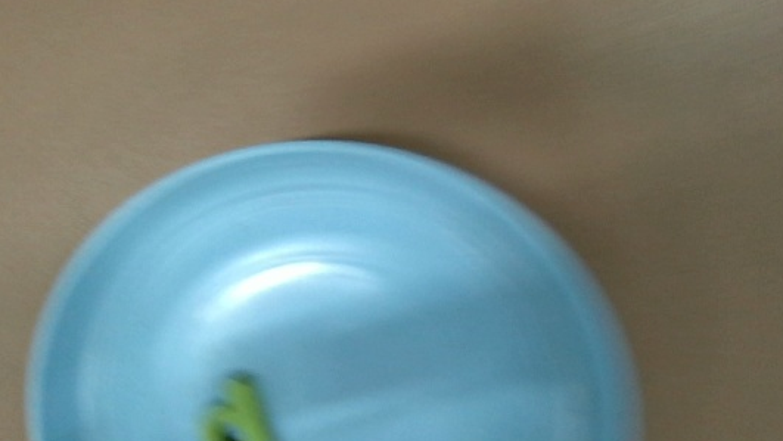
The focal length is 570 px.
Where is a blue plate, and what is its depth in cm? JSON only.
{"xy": [426, 342], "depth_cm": 20.4}
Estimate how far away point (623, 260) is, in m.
0.198
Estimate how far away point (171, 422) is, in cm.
21.4
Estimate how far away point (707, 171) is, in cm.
19.0
